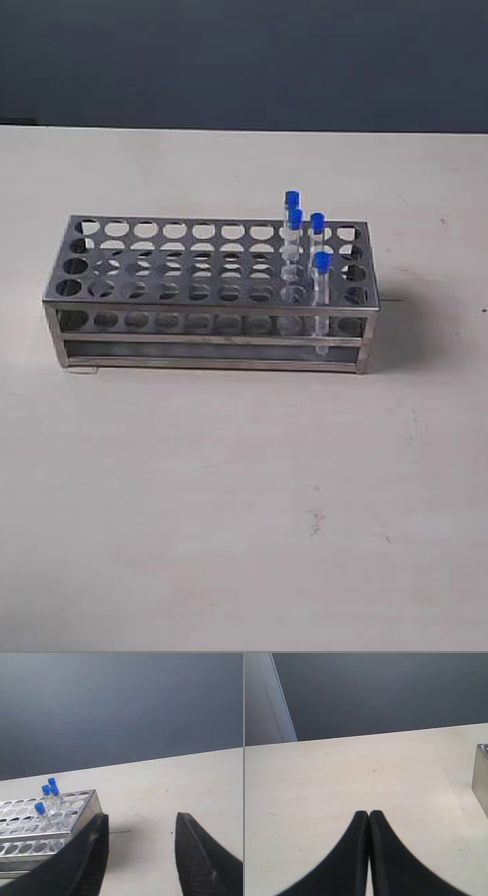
L/R of the rack near (33, 830) w.r.t. gripper: left
the rack near (33, 830) camera distance: 0.370 m
